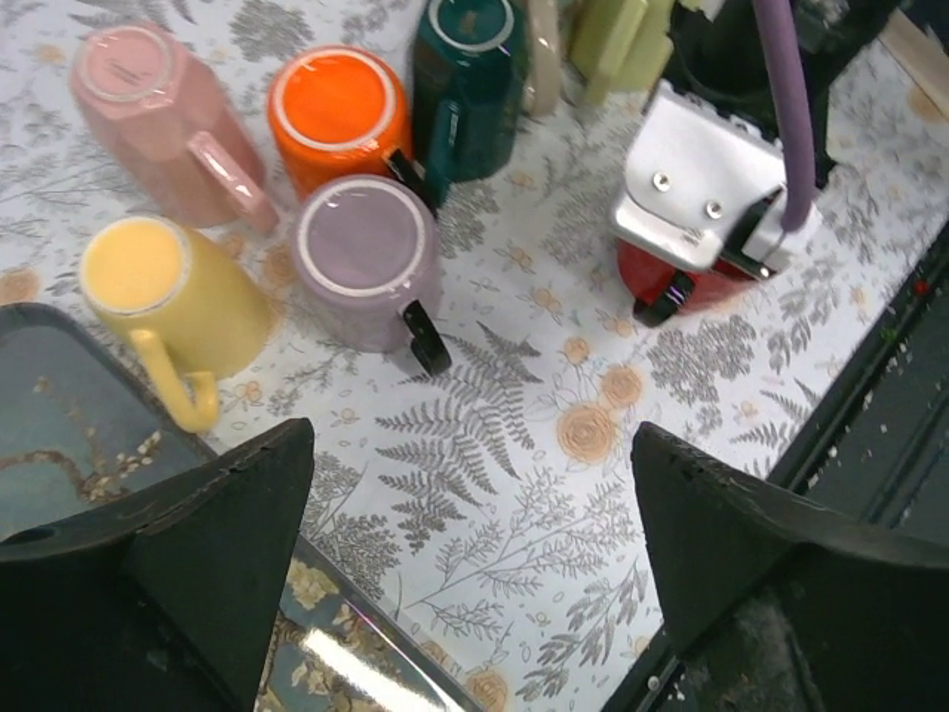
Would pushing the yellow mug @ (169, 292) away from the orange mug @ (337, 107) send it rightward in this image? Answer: no
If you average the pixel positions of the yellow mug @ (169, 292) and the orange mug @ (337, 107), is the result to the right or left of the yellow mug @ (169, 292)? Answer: right
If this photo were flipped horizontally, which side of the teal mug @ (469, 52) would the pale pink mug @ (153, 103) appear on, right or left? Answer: right
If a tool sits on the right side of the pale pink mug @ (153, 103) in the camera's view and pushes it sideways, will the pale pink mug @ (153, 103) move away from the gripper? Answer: yes
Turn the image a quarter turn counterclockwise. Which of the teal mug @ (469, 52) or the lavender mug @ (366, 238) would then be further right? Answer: the lavender mug
